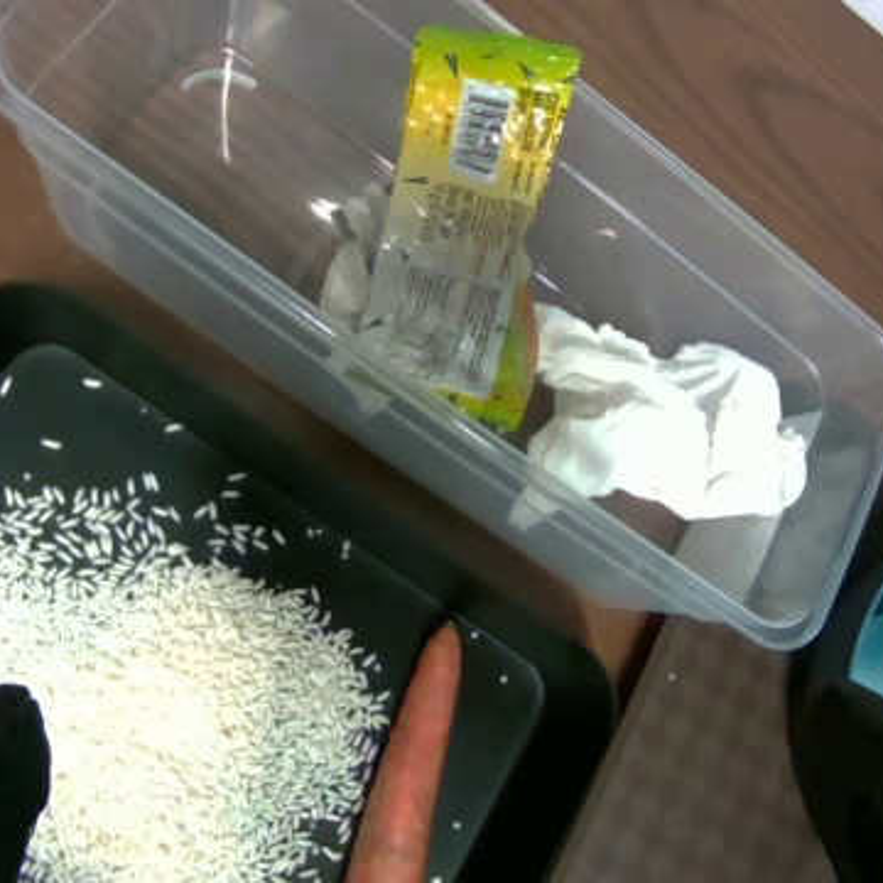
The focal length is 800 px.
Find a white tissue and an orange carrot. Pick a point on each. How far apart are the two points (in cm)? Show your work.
White tissue: pixel (663, 430), depth ≈ 30.7 cm
Orange carrot: pixel (418, 734), depth ≈ 29.3 cm
Gap across the image ≈ 14.7 cm
Depth gap = 30.7 - 29.3 = 1.4 cm
Distance = √(gap across the image² + depth gap²) = √(14.7² + 1.4²) = 14.8 cm
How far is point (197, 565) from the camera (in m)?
0.30
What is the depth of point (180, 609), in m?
0.29
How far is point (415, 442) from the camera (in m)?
0.29
